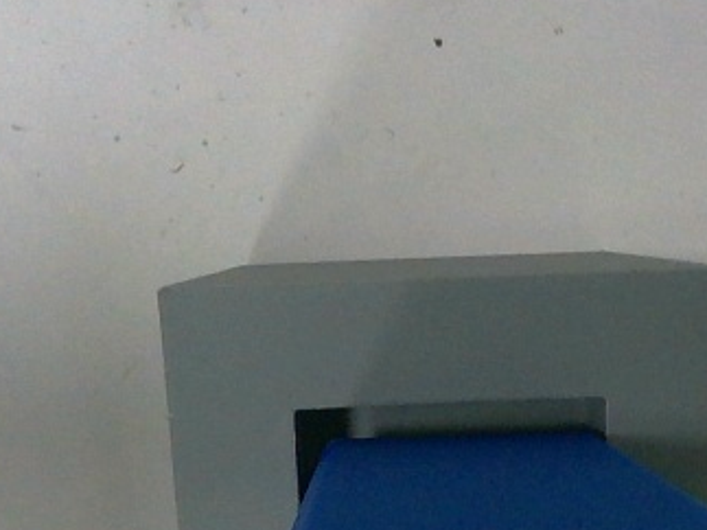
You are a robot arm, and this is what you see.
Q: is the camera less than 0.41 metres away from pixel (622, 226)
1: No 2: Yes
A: 2
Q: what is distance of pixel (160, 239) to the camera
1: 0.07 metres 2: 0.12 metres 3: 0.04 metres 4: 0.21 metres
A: 4
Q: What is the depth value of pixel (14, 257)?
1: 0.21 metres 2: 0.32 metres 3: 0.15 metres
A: 1
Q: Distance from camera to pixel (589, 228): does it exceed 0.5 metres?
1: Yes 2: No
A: 2
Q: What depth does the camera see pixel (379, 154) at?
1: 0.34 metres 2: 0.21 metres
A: 2
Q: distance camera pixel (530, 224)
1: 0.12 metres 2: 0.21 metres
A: 2
